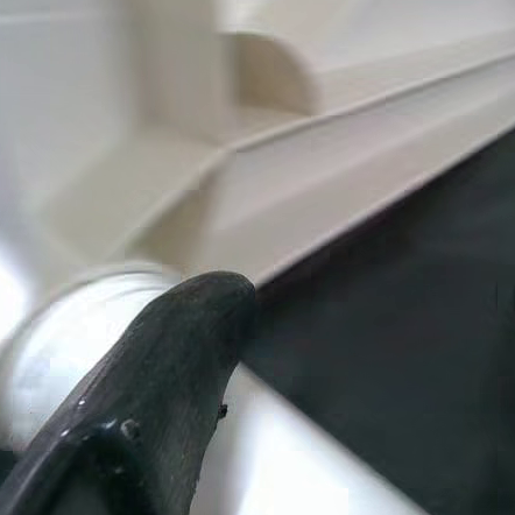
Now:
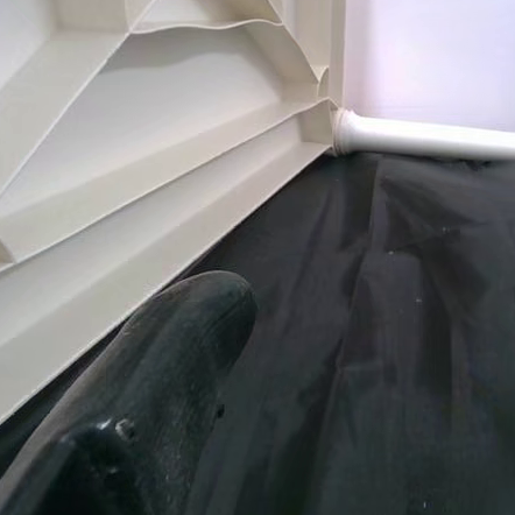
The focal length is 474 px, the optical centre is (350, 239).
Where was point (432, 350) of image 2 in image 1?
out of view
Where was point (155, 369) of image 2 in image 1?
on the gripper
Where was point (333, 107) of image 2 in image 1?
out of view
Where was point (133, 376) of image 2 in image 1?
on the gripper
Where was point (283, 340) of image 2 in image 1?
out of view
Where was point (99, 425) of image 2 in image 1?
on the gripper
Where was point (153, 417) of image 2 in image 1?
on the gripper
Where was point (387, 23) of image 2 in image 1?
out of view
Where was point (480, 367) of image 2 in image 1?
out of view
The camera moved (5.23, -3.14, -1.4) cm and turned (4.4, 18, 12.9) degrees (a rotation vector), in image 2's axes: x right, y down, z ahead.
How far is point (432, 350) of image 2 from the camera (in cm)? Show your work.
Same point in image 1: out of view, so can't triangulate
Depth ~ 19.4 cm
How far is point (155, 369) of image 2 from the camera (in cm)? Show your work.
Same point in image 1: it moves with the camera, so can't triangulate
Depth ~ 6.6 cm
